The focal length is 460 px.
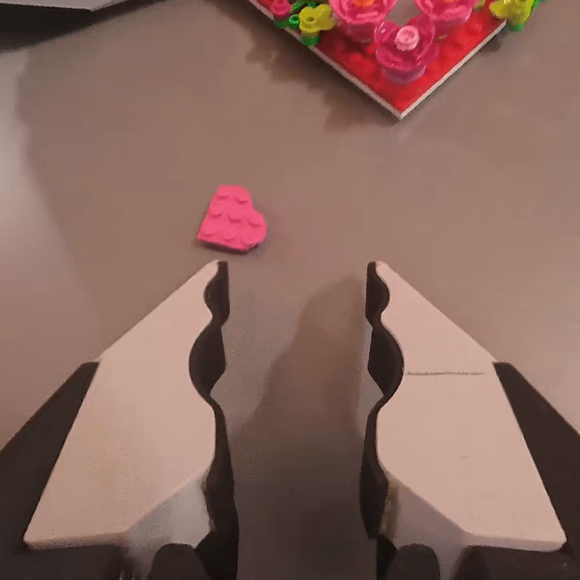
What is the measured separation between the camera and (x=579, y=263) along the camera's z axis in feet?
0.500

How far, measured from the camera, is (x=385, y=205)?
171 mm

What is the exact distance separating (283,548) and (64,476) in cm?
9.3

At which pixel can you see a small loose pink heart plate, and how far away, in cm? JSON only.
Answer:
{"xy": [232, 219], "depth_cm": 17.2}

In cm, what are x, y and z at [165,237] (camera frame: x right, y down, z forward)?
(-4.8, -2.0, 18.3)

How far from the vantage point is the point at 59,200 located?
0.647ft

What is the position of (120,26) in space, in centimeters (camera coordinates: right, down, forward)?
(-7.8, -12.2, 22.2)

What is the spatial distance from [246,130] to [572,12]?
0.135 meters

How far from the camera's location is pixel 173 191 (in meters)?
0.189

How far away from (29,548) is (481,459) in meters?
0.067

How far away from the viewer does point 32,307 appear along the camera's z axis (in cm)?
18.4

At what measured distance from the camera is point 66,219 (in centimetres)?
19.4

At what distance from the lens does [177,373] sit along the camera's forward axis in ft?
0.296

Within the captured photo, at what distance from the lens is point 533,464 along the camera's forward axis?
7.1 cm
